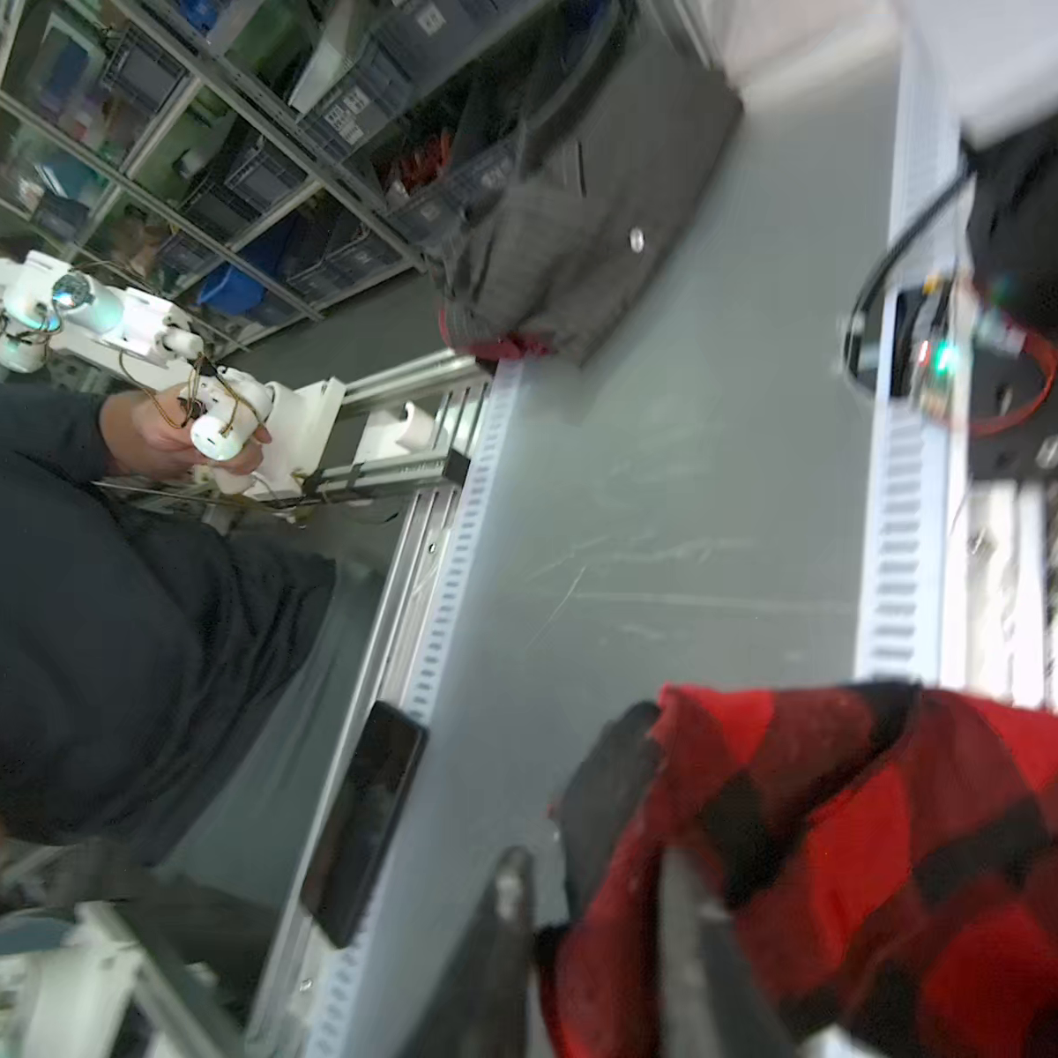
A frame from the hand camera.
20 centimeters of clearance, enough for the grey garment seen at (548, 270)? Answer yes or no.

Yes

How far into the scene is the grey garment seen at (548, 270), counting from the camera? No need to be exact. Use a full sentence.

The grey garment seen at (548, 270) appears at a camera distance of 51 centimeters.

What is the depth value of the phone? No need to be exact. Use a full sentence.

The distance from the camera to the phone is 49 centimeters.

